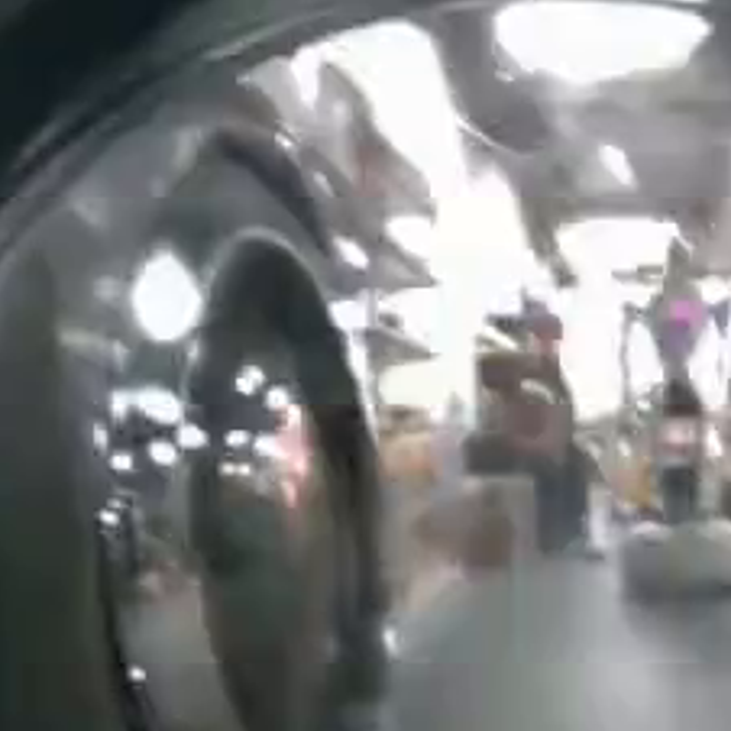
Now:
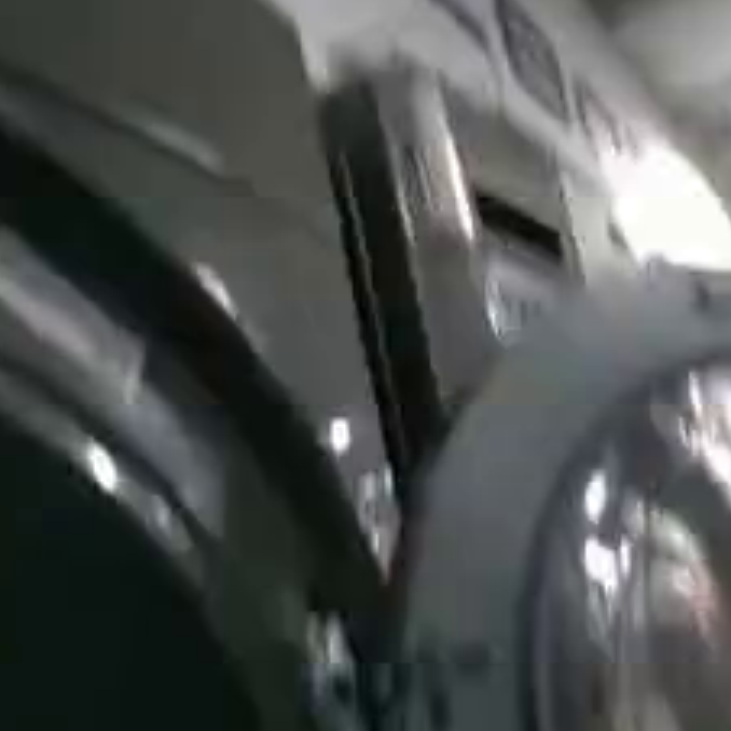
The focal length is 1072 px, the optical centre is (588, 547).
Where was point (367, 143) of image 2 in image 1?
out of view
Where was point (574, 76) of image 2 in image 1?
out of view
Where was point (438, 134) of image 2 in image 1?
out of view
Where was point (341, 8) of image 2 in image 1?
out of view
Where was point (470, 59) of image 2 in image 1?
out of view
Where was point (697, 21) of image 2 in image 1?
out of view
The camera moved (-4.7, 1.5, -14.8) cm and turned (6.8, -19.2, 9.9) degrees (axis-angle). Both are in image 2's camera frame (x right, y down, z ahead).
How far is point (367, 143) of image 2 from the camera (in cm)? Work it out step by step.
Match in image 1: out of view, so can't triangulate
Estimated depth: about 72.3 cm
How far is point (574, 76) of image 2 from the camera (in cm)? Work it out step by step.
Match in image 1: out of view, so can't triangulate
Estimated depth: about 458.0 cm
